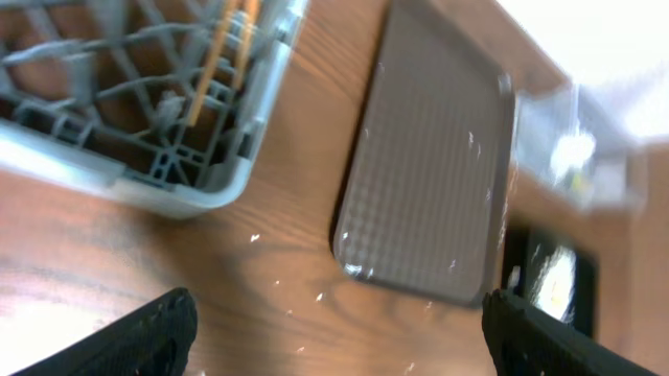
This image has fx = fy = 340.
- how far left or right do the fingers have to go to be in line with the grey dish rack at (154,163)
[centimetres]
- Estimate: 14.7 centimetres left.
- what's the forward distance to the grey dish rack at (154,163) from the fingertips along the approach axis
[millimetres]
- 182 millimetres from the fingertips.
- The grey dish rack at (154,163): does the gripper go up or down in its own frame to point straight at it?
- Shift down.
